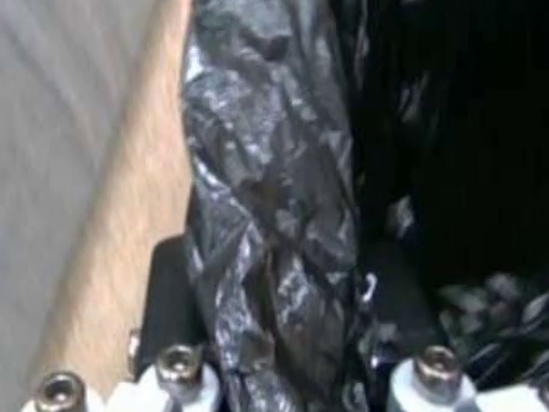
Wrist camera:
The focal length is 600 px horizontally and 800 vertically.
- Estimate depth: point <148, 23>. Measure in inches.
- 20.1 inches
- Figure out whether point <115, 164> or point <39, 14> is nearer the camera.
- Point <39, 14>
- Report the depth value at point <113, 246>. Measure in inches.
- 18.1 inches
